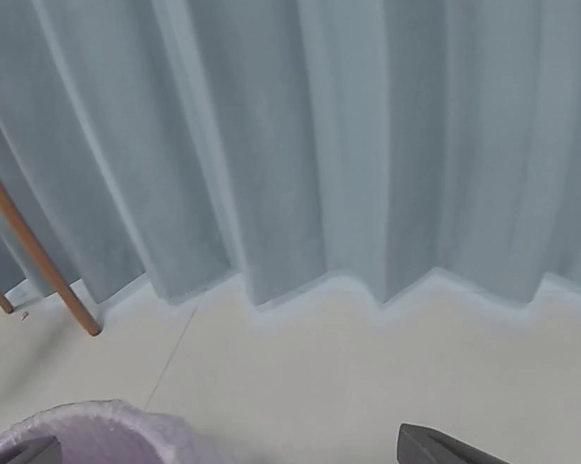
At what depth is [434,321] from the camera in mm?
566

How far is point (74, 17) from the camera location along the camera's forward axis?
0.411m

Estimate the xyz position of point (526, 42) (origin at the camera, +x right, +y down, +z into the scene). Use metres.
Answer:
(0.272, -0.216, 0.361)

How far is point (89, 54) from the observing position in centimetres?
44.2

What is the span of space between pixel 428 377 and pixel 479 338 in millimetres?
111

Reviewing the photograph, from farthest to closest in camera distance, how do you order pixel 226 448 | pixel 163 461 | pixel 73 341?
pixel 73 341
pixel 226 448
pixel 163 461

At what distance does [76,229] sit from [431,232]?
2.098ft

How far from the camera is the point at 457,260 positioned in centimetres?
59.0

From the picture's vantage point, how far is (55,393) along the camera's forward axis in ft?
1.755

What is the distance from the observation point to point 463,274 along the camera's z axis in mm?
593

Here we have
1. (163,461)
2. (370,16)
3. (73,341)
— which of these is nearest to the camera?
(163,461)

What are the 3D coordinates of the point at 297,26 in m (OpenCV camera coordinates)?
(0.016, -0.269, 0.448)

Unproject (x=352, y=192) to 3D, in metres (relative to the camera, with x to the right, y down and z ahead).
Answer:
(0.093, -0.059, 0.548)

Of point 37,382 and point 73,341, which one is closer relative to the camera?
point 37,382

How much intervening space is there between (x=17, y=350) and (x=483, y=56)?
0.990 meters

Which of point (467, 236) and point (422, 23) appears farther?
point (467, 236)

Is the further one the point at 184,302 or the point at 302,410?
the point at 184,302

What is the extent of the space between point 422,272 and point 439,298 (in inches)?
2.08

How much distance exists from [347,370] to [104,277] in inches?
20.35

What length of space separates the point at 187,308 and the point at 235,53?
1.550ft

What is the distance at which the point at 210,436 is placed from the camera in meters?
0.456

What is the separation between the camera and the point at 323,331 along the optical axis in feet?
1.933

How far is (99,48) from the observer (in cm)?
44.7
